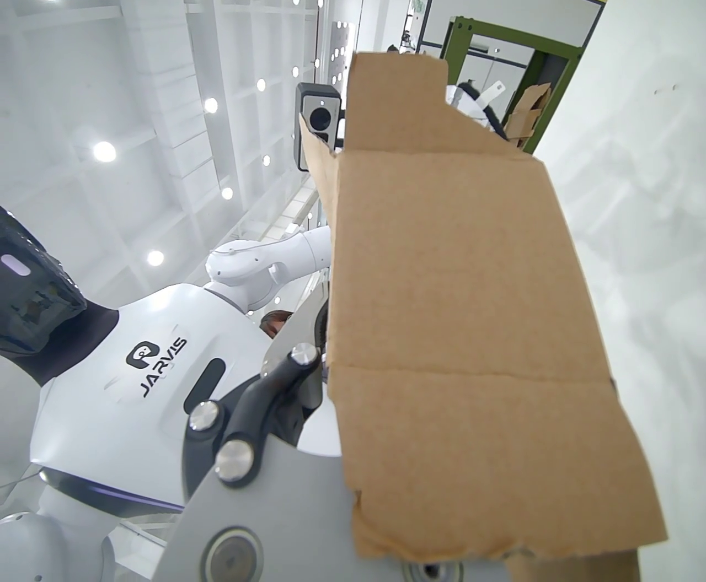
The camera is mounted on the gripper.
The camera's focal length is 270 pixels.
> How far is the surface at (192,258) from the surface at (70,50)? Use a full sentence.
The 3D distance between the surface at (192,258) and the surface at (70,50) comes to 3.19 m.
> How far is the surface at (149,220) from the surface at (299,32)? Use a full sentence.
The 3D distance between the surface at (149,220) and the surface at (299,32) comes to 5.23 m.
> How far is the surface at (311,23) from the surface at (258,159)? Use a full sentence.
The 3D distance between the surface at (311,23) and the surface at (258,159) comes to 3.52 m.
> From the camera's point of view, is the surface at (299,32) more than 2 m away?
Yes.
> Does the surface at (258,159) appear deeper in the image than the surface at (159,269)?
Yes.
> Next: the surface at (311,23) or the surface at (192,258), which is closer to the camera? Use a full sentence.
Comparing how far the surface at (311,23) and the surface at (192,258) are from the camera, the nearer is the surface at (192,258).
